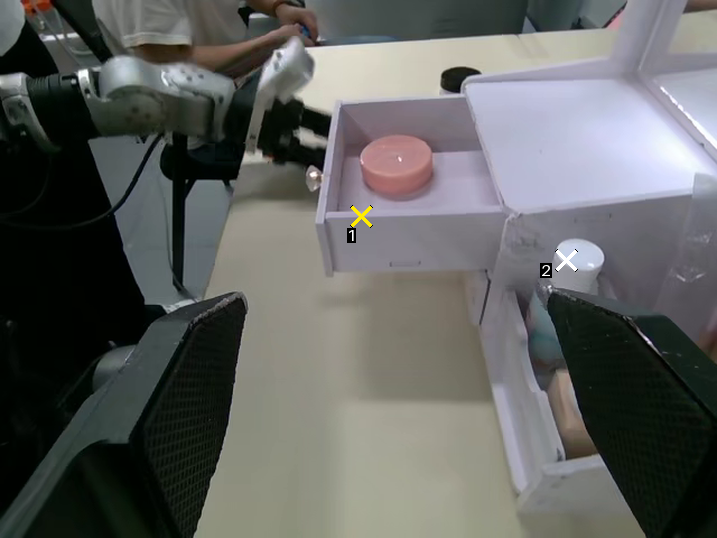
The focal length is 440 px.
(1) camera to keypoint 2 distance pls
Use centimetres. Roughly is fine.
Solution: 22
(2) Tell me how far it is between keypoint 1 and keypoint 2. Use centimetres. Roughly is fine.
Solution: 11
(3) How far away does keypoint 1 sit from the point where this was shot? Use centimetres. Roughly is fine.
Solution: 25
